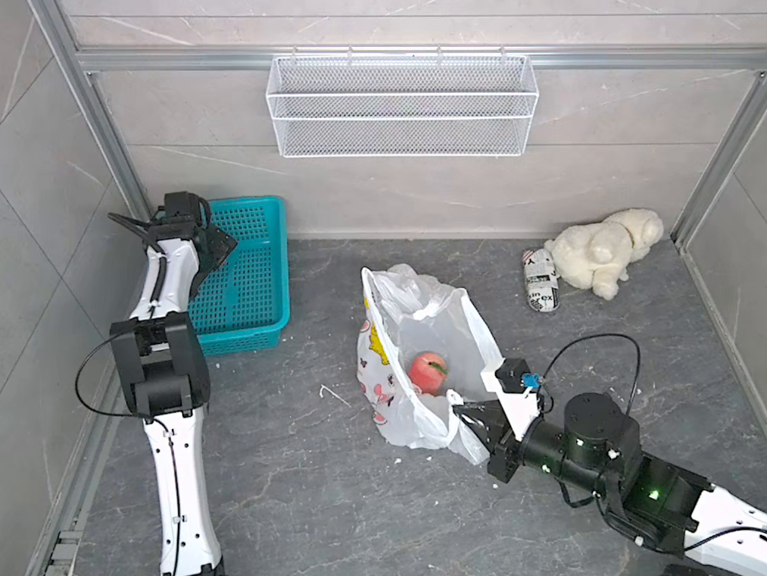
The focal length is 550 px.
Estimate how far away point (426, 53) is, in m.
0.91
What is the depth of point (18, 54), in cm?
83.5
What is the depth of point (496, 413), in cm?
63.6
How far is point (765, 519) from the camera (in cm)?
51.3
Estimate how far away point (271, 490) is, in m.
0.88
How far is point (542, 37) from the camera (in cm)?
92.1
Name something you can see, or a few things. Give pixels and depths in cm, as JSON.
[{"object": "white wire mesh shelf", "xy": [470, 92], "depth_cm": 93.8}, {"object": "white plush toy", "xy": [592, 256], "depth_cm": 106.0}]
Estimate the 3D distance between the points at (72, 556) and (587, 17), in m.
1.15
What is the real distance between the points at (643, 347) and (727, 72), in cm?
51.3
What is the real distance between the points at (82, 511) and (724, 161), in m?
1.31
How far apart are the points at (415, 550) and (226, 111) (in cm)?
82.5
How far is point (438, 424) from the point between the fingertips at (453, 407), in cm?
4.4
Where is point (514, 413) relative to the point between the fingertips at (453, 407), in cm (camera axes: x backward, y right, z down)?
9.0, 6.0, -1.3
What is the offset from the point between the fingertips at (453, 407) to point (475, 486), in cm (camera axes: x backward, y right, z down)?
-16.2, 5.4, 16.3
